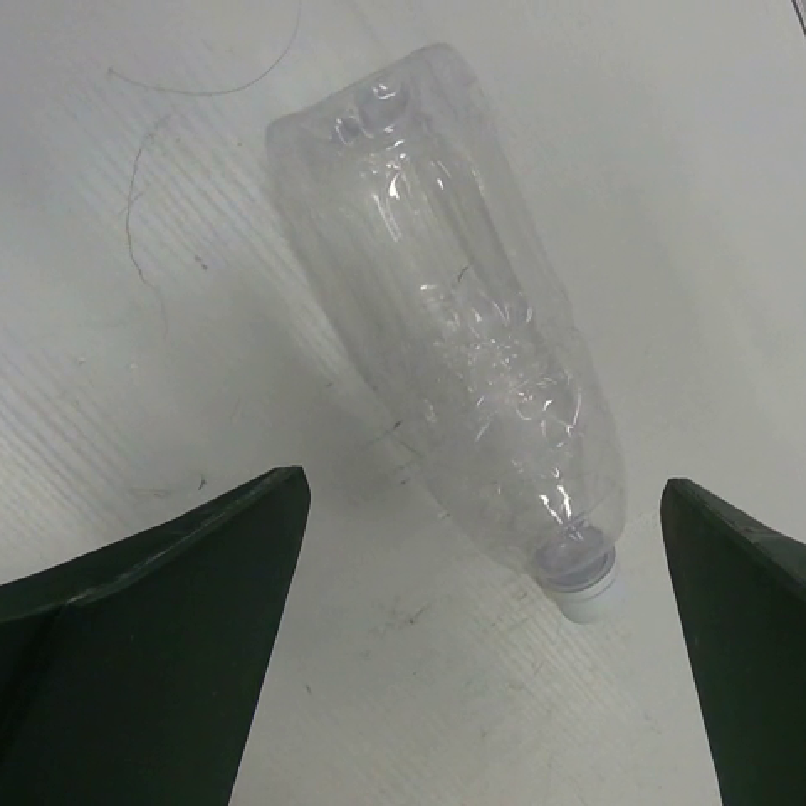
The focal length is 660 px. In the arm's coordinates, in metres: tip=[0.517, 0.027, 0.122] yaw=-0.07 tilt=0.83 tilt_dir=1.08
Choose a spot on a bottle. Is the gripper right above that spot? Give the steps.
Bottle: pixel (497, 429)
Where the gripper would land: (379, 419)
Offset right in the image ~ 0.038 m
Offset up in the image ~ -0.003 m
Image right, in the arm's axes = (cos(yaw), sin(yaw)) = (cos(-0.07), sin(-0.07)) = (0.998, -0.070)
Image up, in the arm's axes = (-sin(yaw), cos(yaw)) = (0.070, 0.998)
Move = offset right * image right + offset up * image up = 0.038 * (0.998, -0.070) + (-0.003) * (0.070, 0.998) = (0.038, -0.006) m
New position = tip + move = (0.517, 0.027) + (0.038, -0.006) = (0.555, 0.021) m
Distance to move = sqrt(0.038**2 + (-0.006)**2) = 0.038 m
Lined up (within 0.02 m)? 0.038 >= 0.02, so no
